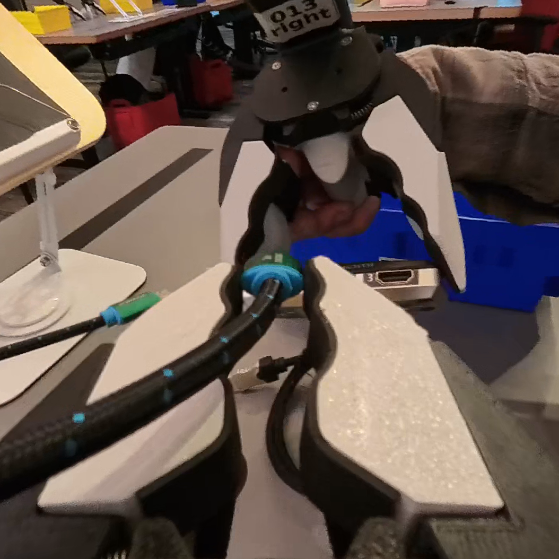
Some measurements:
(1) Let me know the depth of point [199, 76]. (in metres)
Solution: 3.525 metres
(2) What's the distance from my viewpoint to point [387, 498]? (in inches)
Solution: 2.4 inches
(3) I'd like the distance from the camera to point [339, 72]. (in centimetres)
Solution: 23.4 centimetres
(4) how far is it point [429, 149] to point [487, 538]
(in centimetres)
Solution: 17.7 centimetres
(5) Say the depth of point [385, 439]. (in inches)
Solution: 2.8 inches
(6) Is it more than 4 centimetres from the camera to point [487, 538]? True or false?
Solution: true
